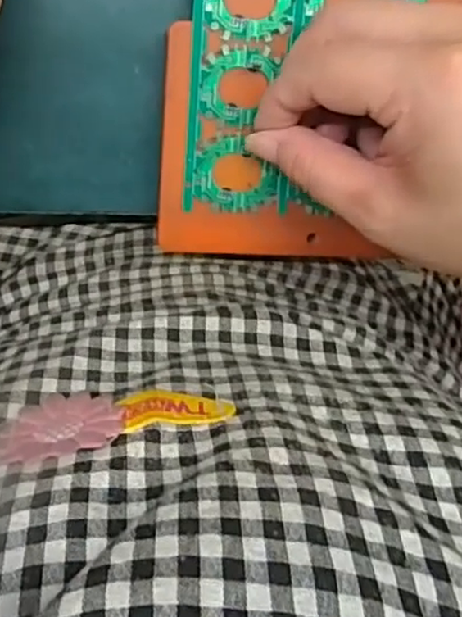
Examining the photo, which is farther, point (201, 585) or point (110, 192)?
point (110, 192)

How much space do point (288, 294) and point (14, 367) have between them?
14.0 cm

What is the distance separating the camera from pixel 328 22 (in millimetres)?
216

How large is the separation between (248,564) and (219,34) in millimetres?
184

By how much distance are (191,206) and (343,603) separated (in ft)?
0.514

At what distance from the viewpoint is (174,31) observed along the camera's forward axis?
240 millimetres

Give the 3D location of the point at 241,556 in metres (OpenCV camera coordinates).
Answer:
(0.001, 0.054, 0.155)

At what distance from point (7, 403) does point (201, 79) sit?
141 mm

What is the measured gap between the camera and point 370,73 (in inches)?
7.60

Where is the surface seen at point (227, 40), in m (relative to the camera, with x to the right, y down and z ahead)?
(-0.001, -0.105, 0.244)

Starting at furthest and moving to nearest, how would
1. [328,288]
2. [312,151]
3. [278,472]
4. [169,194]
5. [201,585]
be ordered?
1. [328,288]
2. [169,194]
3. [312,151]
4. [278,472]
5. [201,585]

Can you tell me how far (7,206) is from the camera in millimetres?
270

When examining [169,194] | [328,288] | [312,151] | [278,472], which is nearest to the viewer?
[278,472]

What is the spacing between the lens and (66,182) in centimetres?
26.7

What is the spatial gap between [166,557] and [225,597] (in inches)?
0.56

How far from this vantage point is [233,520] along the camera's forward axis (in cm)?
16.2

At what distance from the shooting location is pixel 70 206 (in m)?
0.273

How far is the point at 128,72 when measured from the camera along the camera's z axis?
0.256 metres

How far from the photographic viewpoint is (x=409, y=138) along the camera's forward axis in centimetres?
19.4

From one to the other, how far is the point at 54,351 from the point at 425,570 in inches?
5.26

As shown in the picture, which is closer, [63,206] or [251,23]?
[251,23]

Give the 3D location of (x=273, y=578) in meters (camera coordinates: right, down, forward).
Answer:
(0.008, 0.057, 0.153)

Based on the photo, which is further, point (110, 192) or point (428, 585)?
point (110, 192)
